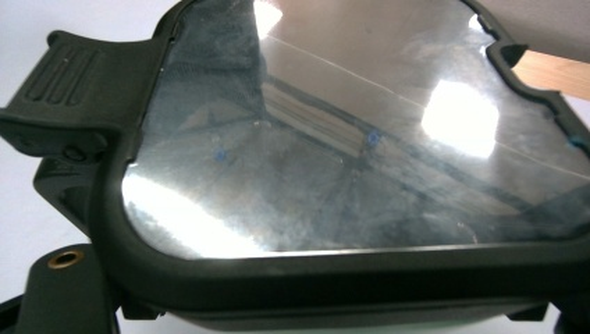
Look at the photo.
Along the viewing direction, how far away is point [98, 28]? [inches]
Looks like 11.9 in.

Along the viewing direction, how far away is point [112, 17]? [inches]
Looks like 12.4 in.

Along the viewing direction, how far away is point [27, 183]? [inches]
Looks like 7.5 in.

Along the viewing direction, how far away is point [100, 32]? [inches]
Looks like 11.7 in.

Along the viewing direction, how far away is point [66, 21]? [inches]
Looks like 12.3 in.

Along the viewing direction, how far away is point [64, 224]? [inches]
Looks like 6.8 in.

